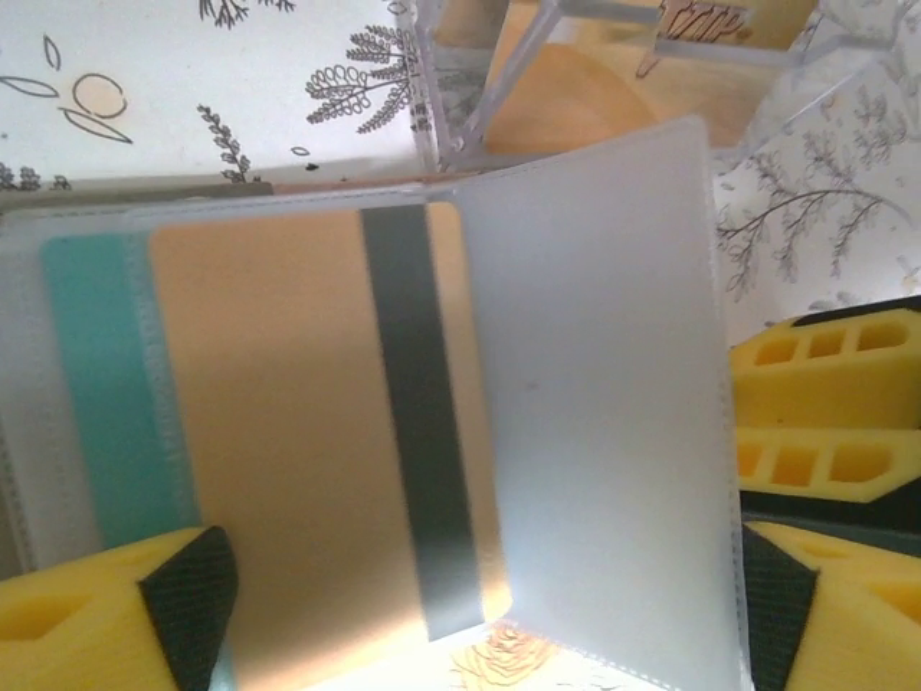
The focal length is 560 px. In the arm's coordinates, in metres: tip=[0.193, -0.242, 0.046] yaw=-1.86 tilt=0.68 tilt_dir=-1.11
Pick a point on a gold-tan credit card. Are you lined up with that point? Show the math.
Gold-tan credit card: pixel (274, 434)
Going straight down, the gripper lands at: (429, 523)
Offset right in the picture ≈ -0.029 m
Offset up in the picture ≈ 0.020 m
Picture right, in the arm's axes = (cos(yaw), sin(yaw)) = (cos(-1.86), sin(-1.86)) = (-0.285, -0.958)
Picture up, in the arm's axes = (-sin(yaw), cos(yaw)) = (0.958, -0.285)
Move = offset right × picture right + offset up × picture up = -0.029 × (-0.285, -0.958) + 0.020 × (0.958, -0.285) = (0.027, 0.022) m
Goal = tip + move = (0.193, -0.242) + (0.027, 0.022) = (0.220, -0.220) m
Distance to move = √(0.027² + 0.022²) = 0.035 m
Lined up (within 0.02 m)? 0.035 ≥ 0.02, so no
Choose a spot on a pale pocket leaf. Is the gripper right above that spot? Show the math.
Pale pocket leaf: pixel (606, 387)
Going straight down, the gripper lands at: (429, 523)
Offset right in the picture ≈ 0.019 m
Offset up in the picture ≈ 0.027 m
Picture right, in the arm's axes = (cos(yaw), sin(yaw)) = (cos(-1.86), sin(-1.86)) = (-0.285, -0.958)
Picture up, in the arm's axes = (-sin(yaw), cos(yaw)) = (0.958, -0.285)
Move = offset right × picture right + offset up × picture up = 0.019 × (-0.285, -0.958) + 0.027 × (0.958, -0.285) = (0.020, -0.026) m
Goal = tip + move = (0.193, -0.242) + (0.020, -0.026) = (0.213, -0.268) m
Distance to move = √(0.020² + (-0.026)²) = 0.033 m
Lined up (within 0.02 m)? 0.033 ≥ 0.02, so no
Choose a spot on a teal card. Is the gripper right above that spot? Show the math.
Teal card: pixel (108, 387)
Going straight down, the gripper lands at: (429, 523)
Offset right in the picture ≈ -0.052 m
Offset up in the picture ≈ 0.028 m
Picture right, in the arm's axes = (cos(yaw), sin(yaw)) = (cos(-1.86), sin(-1.86)) = (-0.285, -0.958)
Picture up, in the arm's axes = (-sin(yaw), cos(yaw)) = (0.958, -0.285)
Move = offset right × picture right + offset up × picture up = -0.052 × (-0.285, -0.958) + 0.028 × (0.958, -0.285) = (0.042, 0.042) m
Goal = tip + move = (0.193, -0.242) + (0.042, 0.042) = (0.235, -0.200) m
Distance to move = √(0.042² + 0.042²) = 0.059 m
Lined up (within 0.02 m)? 0.059 ≥ 0.02, so no
